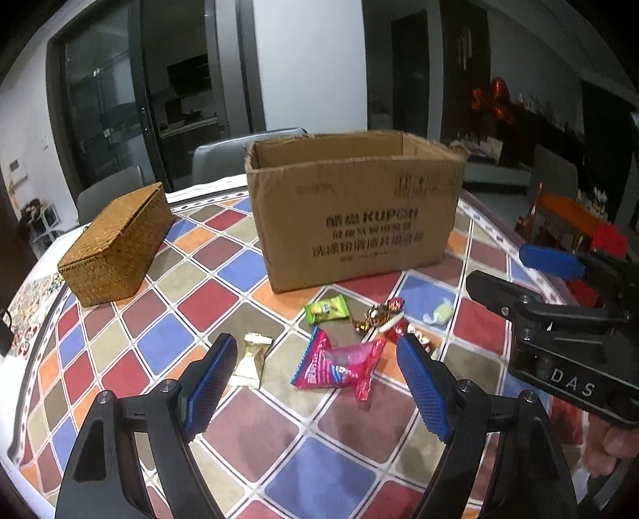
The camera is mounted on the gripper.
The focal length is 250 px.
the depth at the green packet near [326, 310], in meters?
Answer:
The depth is 0.250 m.
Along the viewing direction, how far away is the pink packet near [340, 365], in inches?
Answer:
About 7.2 in.
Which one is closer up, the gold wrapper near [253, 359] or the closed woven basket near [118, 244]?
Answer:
The gold wrapper is nearer.
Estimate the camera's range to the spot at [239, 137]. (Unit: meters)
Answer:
The camera is 0.641 m from the spot at [239, 137].
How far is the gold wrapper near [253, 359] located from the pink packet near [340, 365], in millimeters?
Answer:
Close to 84 mm.
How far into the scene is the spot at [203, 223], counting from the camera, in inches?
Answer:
It's about 17.6 in away.
